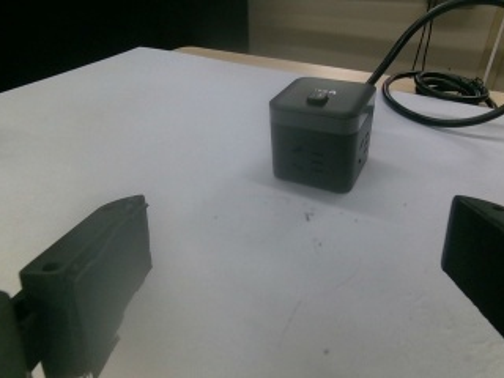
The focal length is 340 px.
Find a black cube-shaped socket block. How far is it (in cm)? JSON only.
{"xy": [322, 111], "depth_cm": 20.5}
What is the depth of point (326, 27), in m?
1.459
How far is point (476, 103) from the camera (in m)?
0.342
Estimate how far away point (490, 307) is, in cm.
7.6
